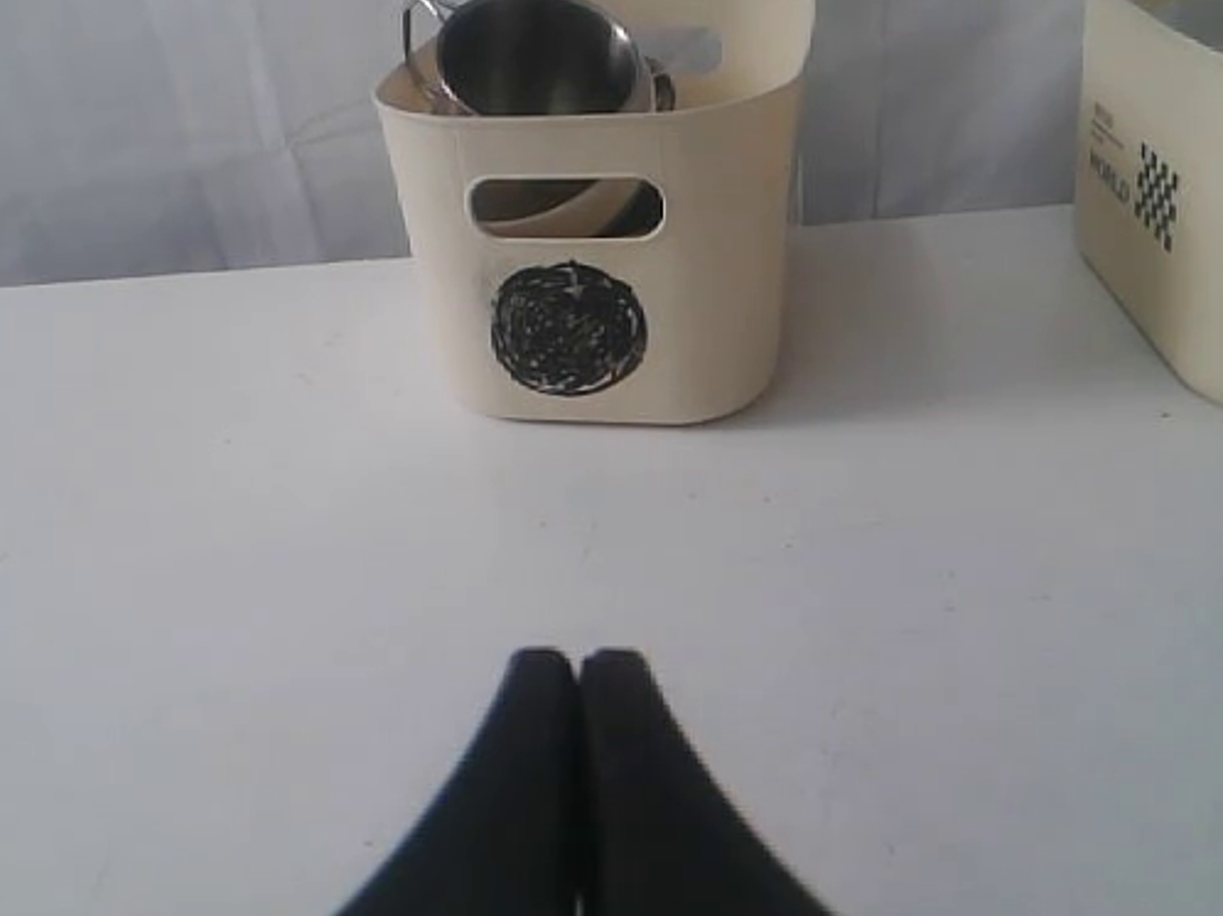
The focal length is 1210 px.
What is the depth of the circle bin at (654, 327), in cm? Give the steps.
True span ≈ 15.6 cm
Opposite edges: (398, 190), (786, 203)
Span in the image = √((786 - 398)² + (203 - 190)²) = 388 px
Depth = focal length × true span / span in the image = 1210 × 15.6 / 388 = 48.6 cm
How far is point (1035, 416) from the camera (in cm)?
50.8
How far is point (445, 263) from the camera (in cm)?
49.9
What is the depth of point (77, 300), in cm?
71.6
